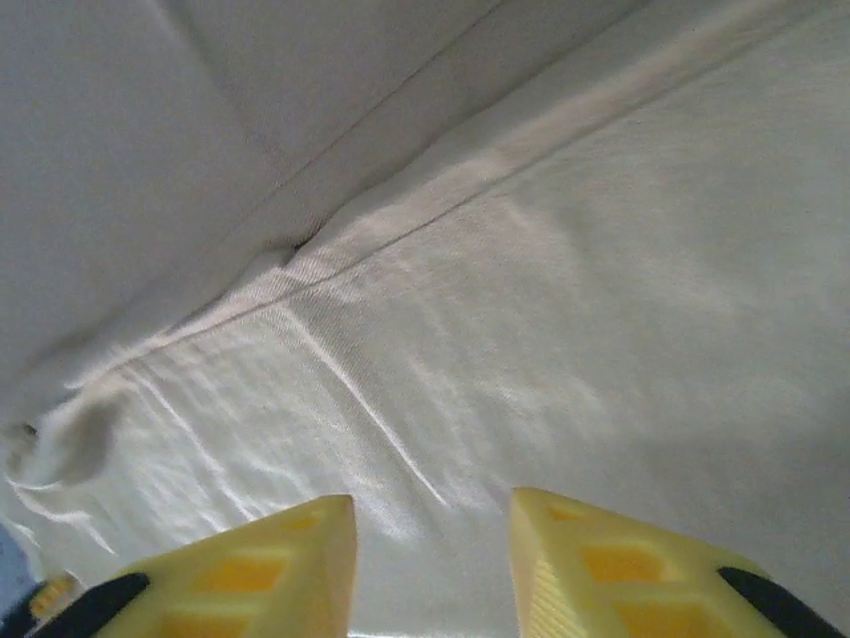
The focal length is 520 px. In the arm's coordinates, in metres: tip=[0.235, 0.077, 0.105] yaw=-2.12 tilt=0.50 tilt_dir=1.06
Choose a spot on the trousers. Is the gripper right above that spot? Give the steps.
Trousers: pixel (533, 305)
Spot straight below the gripper: (569, 313)
Offset right in the image ≈ -0.012 m
Offset up in the image ≈ 0.001 m
Image right, in the arm's axes = (cos(yaw), sin(yaw)) = (cos(-2.12), sin(-2.12)) = (-0.522, -0.853)
Image up, in the arm's axes = (-sin(yaw), cos(yaw)) = (0.853, -0.522)
Move = offset right · image right + offset up · image up = -0.012 · (-0.522, -0.853) + 0.001 · (0.853, -0.522) = (0.007, 0.010) m
Target = tip + move = (0.235, 0.077) + (0.007, 0.010) = (0.242, 0.087) m
Distance to move = √(0.007² + 0.010²) = 0.012 m
Lined up (within 0.02 m)? 0.012 < 0.02, so yes
